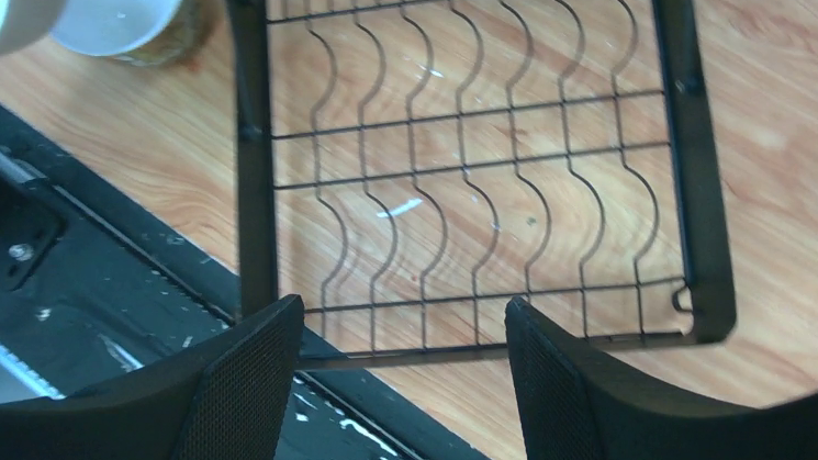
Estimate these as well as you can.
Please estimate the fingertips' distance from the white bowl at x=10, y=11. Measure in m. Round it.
0.25 m

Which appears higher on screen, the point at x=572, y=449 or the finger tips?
The finger tips

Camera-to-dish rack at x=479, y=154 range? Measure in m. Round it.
0.35 m

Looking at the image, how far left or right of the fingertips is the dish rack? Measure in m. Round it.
Right by 0.05 m

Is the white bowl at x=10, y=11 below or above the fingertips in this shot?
Above

